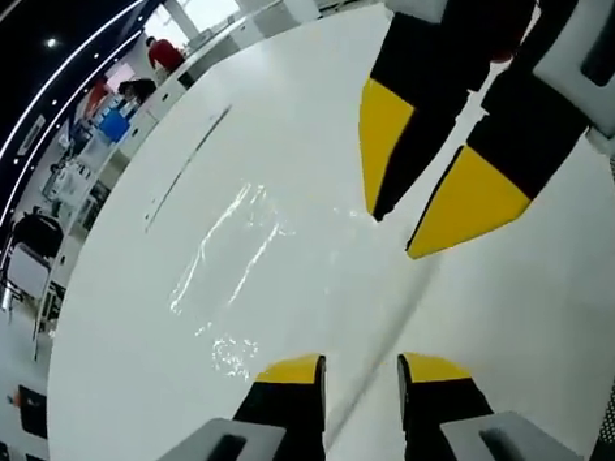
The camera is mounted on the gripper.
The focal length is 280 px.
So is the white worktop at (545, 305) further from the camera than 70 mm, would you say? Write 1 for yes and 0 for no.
1
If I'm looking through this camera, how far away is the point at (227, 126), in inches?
18.0 in
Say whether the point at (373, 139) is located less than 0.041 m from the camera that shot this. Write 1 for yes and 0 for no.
0
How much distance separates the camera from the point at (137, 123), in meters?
1.966 m
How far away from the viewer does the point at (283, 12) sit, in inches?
126.8 in
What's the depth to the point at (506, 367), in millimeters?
108 mm
